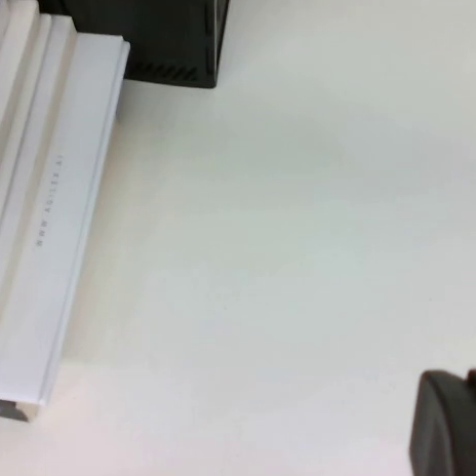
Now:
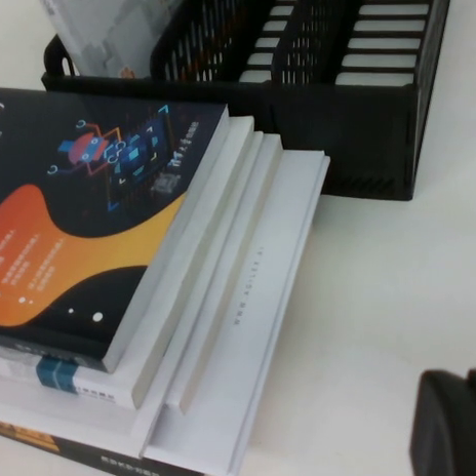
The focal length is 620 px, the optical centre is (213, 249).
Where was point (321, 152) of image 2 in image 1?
[119, 38]
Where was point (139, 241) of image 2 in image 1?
out of view
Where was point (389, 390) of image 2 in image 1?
[193, 289]
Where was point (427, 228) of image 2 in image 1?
[229, 118]
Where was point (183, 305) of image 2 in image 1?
out of view
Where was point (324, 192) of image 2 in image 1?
[127, 79]
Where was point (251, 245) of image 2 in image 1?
[49, 154]
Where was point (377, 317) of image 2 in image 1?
[182, 216]
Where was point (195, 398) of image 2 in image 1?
[0, 329]
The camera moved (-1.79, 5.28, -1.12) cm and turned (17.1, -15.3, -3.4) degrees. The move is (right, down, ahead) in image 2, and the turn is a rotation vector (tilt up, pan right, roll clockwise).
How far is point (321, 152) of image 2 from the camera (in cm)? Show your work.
Same point in image 1: (119, 38)
Lens distortion: small
Without the rotation = (119, 38) rotated by (-17.1, 15.3, 3.4) degrees = (294, 232)
Shift in y = 232 - 152 = 80 px
Pixels from centre = 232 - 249 = -17 px
Depth = (focal length · move down - pixels from centre · move ahead) / shift = (620 · 5.28 - (-17) · (-1.12)) / 80 = (3273.6 - 19.04) / 80 = 3254.56 / 80 = 40.7 cm
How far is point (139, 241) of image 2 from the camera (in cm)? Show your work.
Same point in image 1: out of view, so can't triangulate
Depth by eye ≈ 31.7 cm
